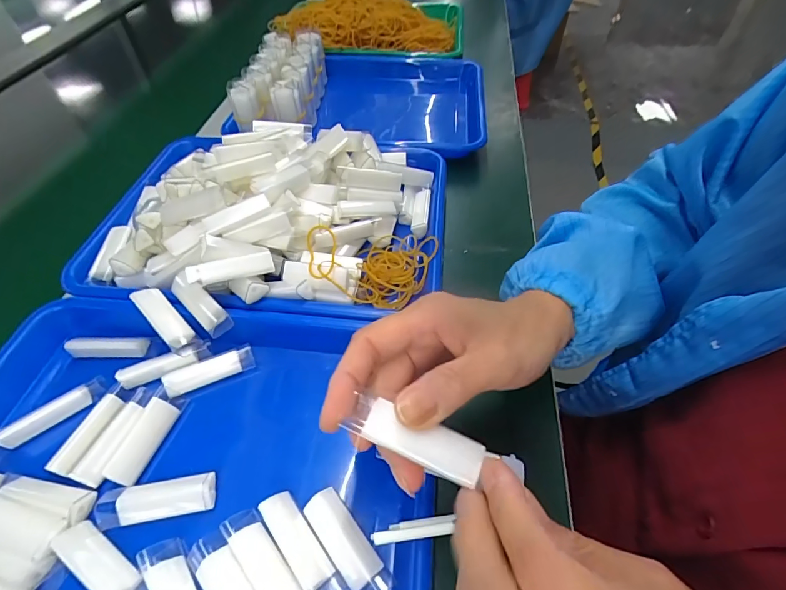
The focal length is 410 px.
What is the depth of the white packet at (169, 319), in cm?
31.4
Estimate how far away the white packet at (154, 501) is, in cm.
25.8
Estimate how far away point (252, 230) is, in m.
0.359
